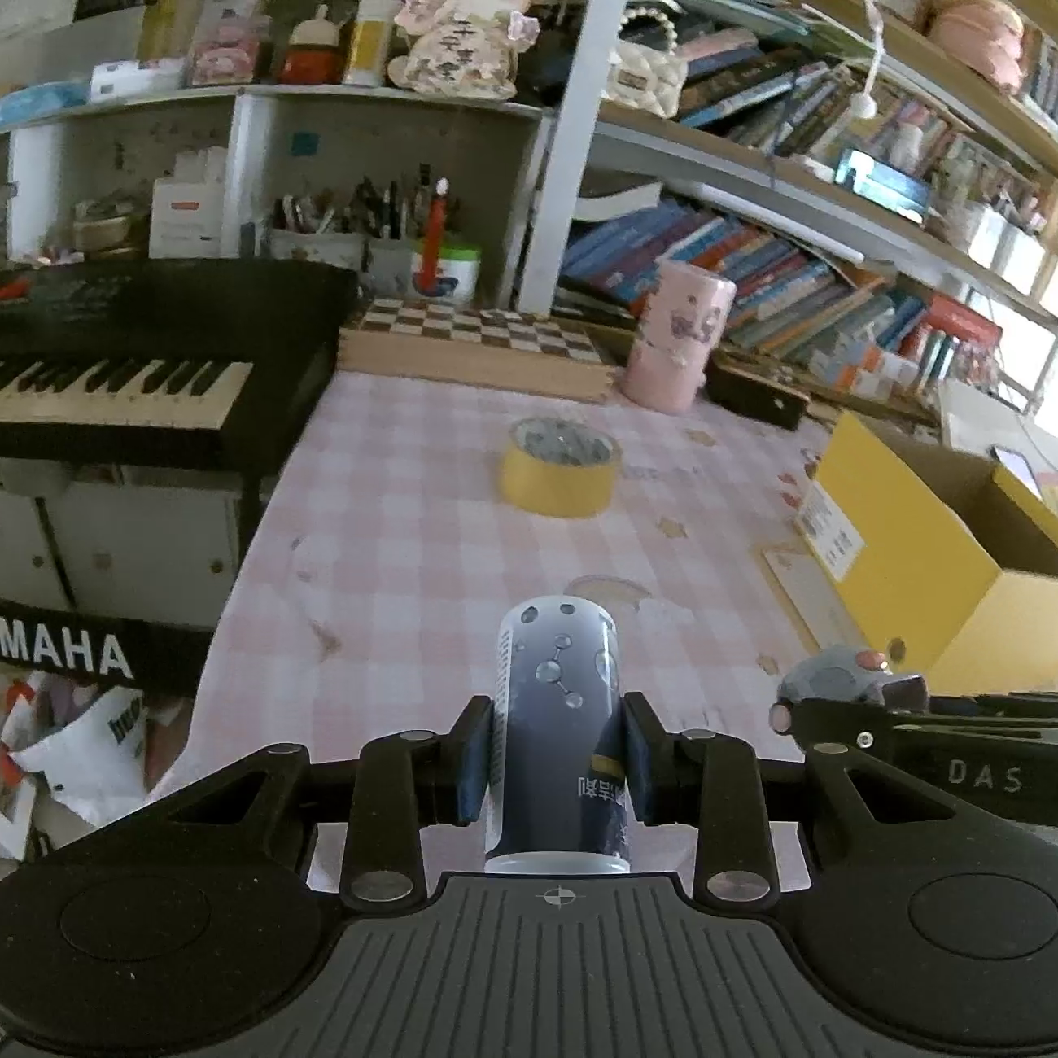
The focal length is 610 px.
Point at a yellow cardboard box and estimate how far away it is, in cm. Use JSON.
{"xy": [946, 560], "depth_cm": 34.8}
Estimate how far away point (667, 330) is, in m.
0.62
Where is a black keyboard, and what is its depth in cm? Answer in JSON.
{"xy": [191, 365], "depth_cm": 48.4}
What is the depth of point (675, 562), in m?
0.44
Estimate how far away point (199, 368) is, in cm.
48.3
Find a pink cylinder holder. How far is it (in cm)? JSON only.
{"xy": [684, 317], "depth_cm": 60.9}
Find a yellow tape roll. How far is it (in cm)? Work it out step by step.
Position in the image: (557, 465)
Edge pixels: (503, 455), (614, 482)
Apparent size = √((614 - 503)² + (482 - 455)²) = 114 px
Actual size ≈ 8.5 cm
Distance = focal length × actual size / apparent size = 610 × 8.5 / 114 = 45.5 cm
